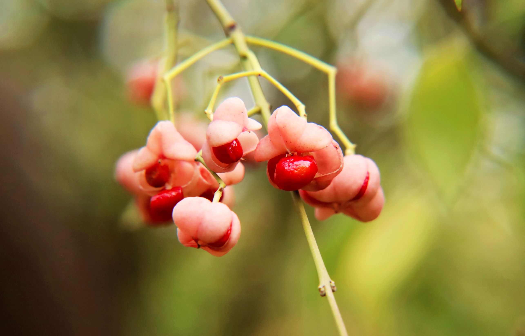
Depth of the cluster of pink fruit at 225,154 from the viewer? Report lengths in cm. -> 8.3
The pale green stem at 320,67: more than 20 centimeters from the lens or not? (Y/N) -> N
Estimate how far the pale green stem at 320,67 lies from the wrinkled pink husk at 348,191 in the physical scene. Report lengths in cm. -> 2.9
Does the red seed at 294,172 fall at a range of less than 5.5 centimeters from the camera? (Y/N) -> N
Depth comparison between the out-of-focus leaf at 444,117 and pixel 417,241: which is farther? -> pixel 417,241
